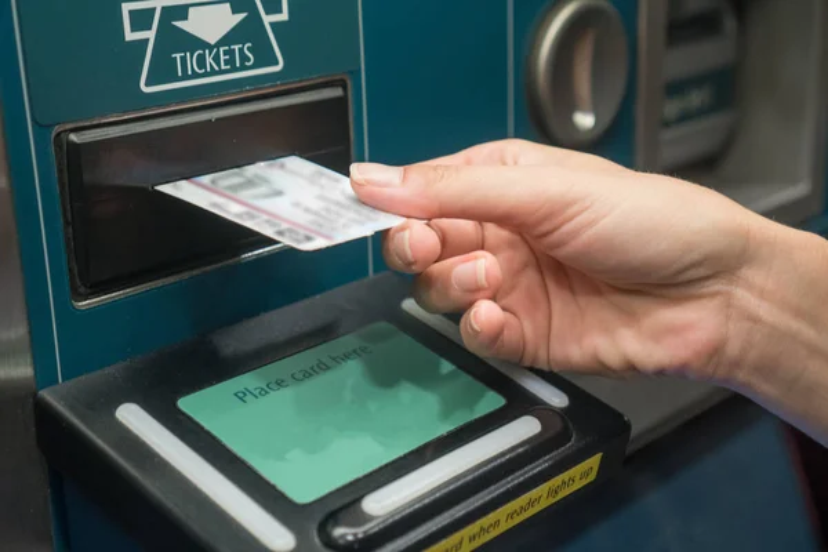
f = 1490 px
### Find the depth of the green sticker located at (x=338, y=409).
450 millimeters

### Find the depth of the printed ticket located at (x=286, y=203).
453 millimeters

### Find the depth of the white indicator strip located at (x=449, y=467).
425 millimeters

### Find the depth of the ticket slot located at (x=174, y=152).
456 millimeters

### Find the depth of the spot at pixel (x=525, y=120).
566 millimeters

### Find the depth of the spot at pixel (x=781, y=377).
521 millimeters

